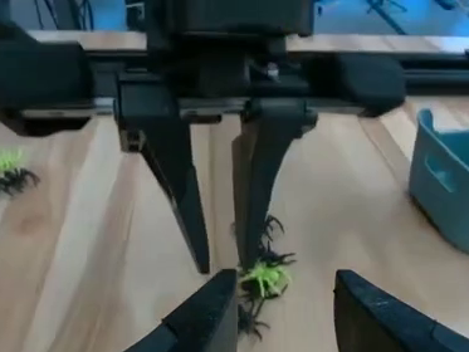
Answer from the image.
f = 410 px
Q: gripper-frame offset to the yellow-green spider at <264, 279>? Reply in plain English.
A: In the gripper's own frame, the offset from the fingertips to the yellow-green spider at <264, 279> is 0.6 cm left, 5.8 cm down and 11.2 cm forward.
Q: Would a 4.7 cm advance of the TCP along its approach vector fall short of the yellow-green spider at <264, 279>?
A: Yes
